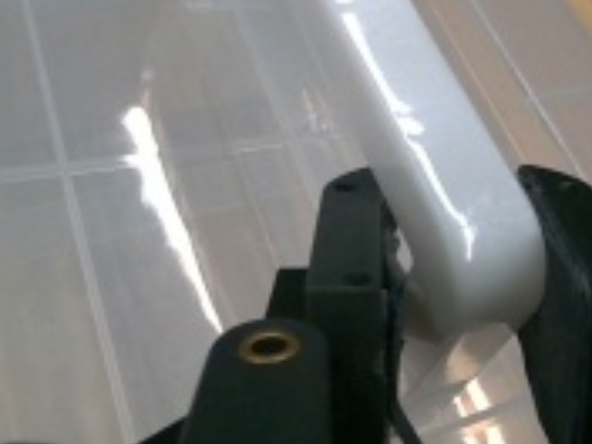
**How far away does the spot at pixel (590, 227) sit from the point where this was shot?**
Its depth is about 84 millimeters.

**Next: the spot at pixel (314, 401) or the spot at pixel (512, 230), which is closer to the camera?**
The spot at pixel (314, 401) is closer.

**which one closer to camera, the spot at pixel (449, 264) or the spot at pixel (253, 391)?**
Pretty sure it's the spot at pixel (253, 391).

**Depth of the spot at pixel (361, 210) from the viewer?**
The camera is 91 millimeters from the spot at pixel (361, 210).

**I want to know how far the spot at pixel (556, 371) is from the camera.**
81 millimeters from the camera.

